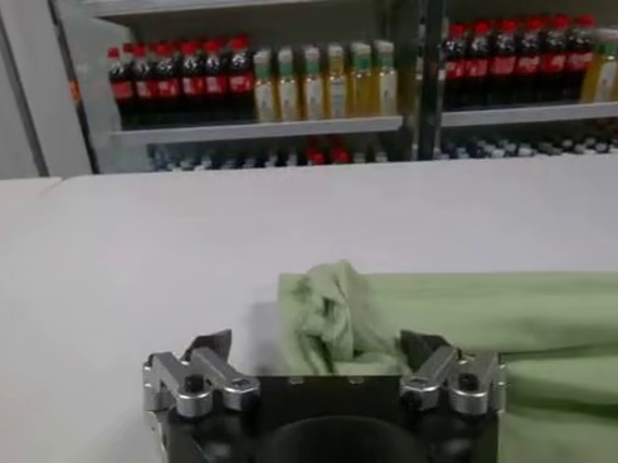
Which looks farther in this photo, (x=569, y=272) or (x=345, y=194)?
(x=345, y=194)

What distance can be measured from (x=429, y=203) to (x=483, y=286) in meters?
0.16

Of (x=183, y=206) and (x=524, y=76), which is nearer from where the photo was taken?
(x=183, y=206)

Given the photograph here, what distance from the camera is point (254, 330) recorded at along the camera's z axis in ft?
0.96

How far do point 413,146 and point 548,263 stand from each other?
0.88m

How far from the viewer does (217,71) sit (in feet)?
3.93

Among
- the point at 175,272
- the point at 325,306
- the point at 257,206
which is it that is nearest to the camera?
the point at 325,306

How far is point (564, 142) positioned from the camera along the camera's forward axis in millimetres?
1412

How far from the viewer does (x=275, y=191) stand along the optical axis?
1.650 ft

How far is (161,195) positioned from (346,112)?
85.8 centimetres

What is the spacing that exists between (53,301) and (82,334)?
0.06m

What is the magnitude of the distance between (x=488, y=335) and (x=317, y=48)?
3.762 ft

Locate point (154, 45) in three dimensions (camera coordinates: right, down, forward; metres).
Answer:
(-0.508, -0.607, 1.329)

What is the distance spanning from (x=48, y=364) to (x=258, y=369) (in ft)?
0.48

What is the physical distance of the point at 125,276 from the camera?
14.10 inches

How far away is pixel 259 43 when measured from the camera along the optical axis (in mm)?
1431

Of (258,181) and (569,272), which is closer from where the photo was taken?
(569,272)

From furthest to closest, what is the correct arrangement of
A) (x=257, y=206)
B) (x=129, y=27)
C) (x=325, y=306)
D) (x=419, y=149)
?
(x=129, y=27), (x=419, y=149), (x=257, y=206), (x=325, y=306)

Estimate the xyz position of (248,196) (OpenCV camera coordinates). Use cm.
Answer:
(-7.3, -4.1, 49.4)

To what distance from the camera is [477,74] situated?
1213 mm

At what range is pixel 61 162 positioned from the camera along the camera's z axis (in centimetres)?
197.4

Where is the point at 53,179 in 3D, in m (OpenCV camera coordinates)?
(-0.366, -0.075, 0.573)

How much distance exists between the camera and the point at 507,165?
544 millimetres
